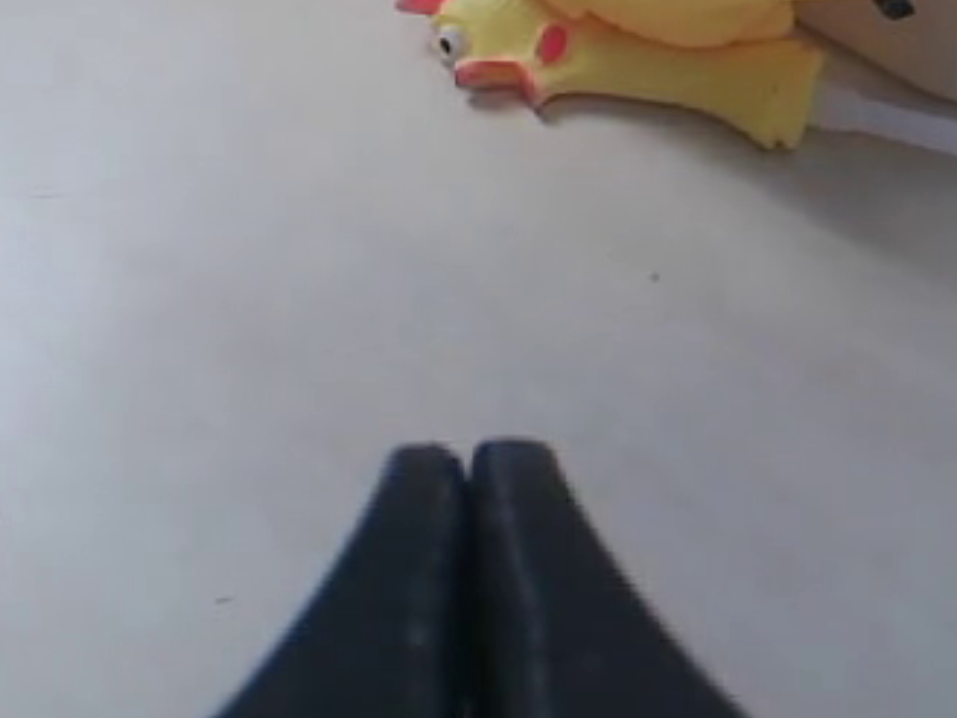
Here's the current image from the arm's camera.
Only counting the approach direction, the thin white stick located at <955, 144> is forward of the fingertip plane by 386 mm.
The forward offset of the shorter chicken located at <620, 71> from the gripper's fingertips along the gripper's axis is 416 mm.
